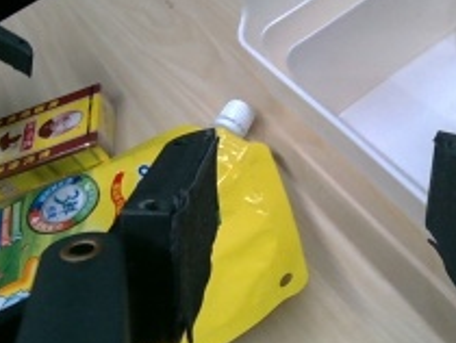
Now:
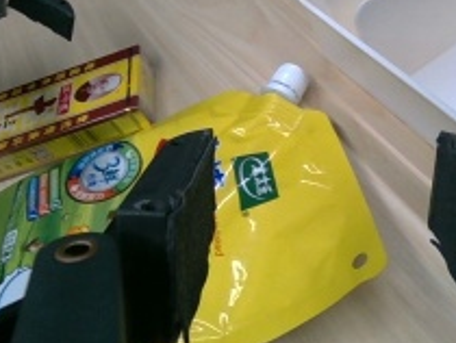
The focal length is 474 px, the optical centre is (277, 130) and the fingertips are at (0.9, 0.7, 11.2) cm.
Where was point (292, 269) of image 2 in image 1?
[230, 288]
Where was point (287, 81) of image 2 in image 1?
[233, 116]
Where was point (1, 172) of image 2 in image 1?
out of view
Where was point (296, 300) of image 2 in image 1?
[232, 317]
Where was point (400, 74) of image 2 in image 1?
[324, 112]
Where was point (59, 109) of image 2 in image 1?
[23, 145]
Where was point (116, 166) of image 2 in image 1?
[75, 198]
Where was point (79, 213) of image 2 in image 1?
[37, 244]
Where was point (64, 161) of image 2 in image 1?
[26, 195]
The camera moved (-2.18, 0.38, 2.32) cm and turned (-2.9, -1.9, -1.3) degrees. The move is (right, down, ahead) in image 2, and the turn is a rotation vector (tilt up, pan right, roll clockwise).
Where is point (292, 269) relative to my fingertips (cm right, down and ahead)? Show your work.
In image 1: (230, 288)
Lens distortion: small
With the camera's turn undone = (230, 288) rotated by (2.9, 1.9, 1.3) degrees = (243, 260)
Disparity in x = 243 − 292 = -49 px
Pixels from centre = 243 − 277 = -34 px
Depth = (focal length × move right − pixels from centre × move ahead) / disparity = (474 × (-2.18) − (-34) × 2.32) / (-49) = (-1033.32 − (-78.88)) / (-49) = -954.44 / (-49) = 19.5 cm
Right of the camera = (x − centre x) × depth / focal length = (292 − 277) × 19.5 / 474 = 0.6 cm
Down from the camera = (y − centre y) × depth / focal length = (269 − 130) × 19.5 / 474 = 5.7 cm
From the fingertips = (right, down, depth) − fingertips = (0.6, 5.7, 19.5) − (0.9, 0.7, 11.2) = (-0.3, 5.0, 8.3) cm
If I closed now, would that point be between the fingertips? no
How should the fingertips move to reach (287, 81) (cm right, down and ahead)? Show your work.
In image 1: (233, 116)
Lens distortion: small
With the camera's turn undone = (233, 116) rotated by (2.9, 1.9, 1.3) degrees = (249, 91)
Disparity in x = 249 − 287 = -38 px
Pixels from centre = 249 − 277 = -28 px
Depth = (focal length × move right − pixels from centre × move ahead) / disparity = (474 × (-2.18) − (-28) × 2.32) / (-38) = (-1033.32 − (-64.96)) / (-38) = -968.36 / (-38) = 25.5 cm
Right of the camera = (x − centre x) × depth / focal length = (287 − 277) × 25.5 / 474 = 0.5 cm
Down from the camera = (y − centre y) × depth / focal length = (81 − 130) × 25.5 / 474 = -2.6 cm
From the fingertips = (right, down, depth) − fingertips = (0.5, -2.6, 25.5) − (0.9, 0.7, 11.2) = (-0.4, -3.3, 14.3) cm
If I closed now, would that point be between the fingertips? no
